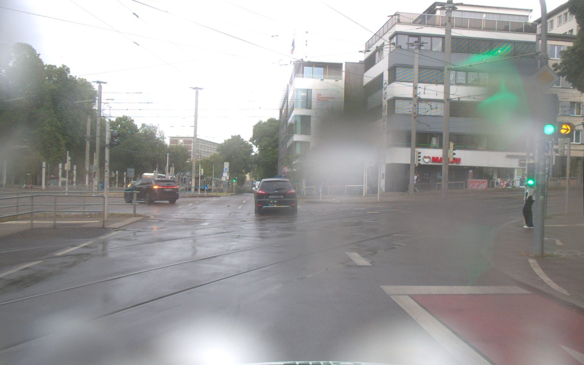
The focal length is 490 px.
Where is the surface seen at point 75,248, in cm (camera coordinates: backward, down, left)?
(-1047, 141, 472)

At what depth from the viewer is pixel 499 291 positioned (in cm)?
695

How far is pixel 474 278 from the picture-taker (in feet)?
26.1

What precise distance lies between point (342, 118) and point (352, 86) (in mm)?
4318

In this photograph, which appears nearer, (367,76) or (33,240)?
(33,240)

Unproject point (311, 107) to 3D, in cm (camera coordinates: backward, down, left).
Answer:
(-6091, -847, -187)

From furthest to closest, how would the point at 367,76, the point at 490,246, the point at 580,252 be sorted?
the point at 367,76, the point at 490,246, the point at 580,252

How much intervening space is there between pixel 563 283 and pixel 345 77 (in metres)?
56.4

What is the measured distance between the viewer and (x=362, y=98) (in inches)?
2459

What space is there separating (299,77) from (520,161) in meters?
26.9

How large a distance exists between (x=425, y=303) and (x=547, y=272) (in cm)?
295

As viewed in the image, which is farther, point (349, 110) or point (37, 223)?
point (349, 110)

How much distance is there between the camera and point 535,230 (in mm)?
14217

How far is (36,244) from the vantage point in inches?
437

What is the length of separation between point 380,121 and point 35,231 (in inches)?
1697

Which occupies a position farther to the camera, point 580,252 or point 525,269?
point 580,252

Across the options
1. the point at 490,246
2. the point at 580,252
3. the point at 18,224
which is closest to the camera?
the point at 580,252

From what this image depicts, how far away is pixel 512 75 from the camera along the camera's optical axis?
50506mm

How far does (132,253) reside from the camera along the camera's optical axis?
10.2 m

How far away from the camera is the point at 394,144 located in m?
48.9

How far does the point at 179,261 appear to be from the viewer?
9.08 meters

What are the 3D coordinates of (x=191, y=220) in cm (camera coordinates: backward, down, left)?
(-1762, 139, 378)

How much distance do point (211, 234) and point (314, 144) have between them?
48054 mm
